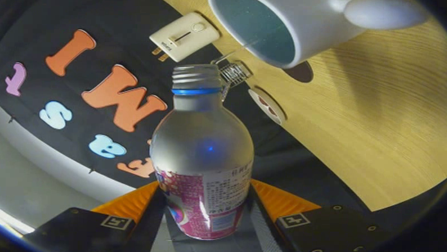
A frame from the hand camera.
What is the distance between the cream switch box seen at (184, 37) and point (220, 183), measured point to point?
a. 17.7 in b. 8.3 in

a

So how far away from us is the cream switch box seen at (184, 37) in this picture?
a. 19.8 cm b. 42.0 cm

b

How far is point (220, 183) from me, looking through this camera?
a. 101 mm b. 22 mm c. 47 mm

a

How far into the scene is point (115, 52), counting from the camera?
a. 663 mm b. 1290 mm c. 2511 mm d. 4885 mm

a

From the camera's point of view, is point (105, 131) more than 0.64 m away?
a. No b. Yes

b

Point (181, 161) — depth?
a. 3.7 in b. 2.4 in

a

